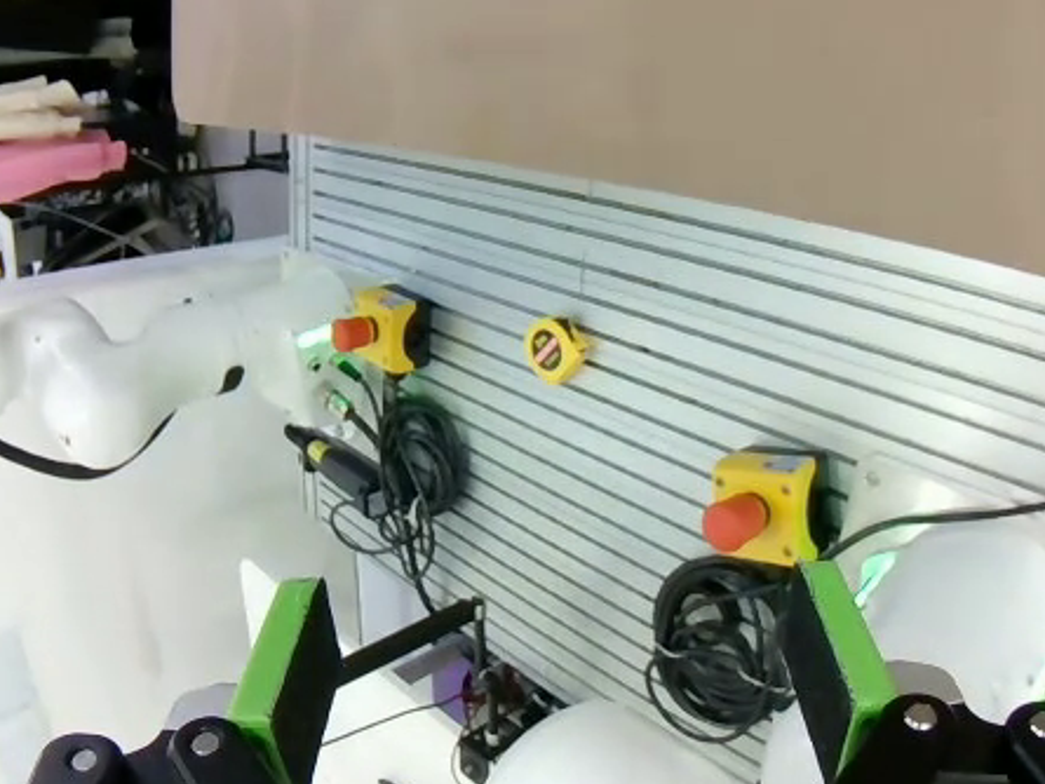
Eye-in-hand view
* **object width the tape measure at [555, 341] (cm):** 6.2
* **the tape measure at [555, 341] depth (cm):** 78.5
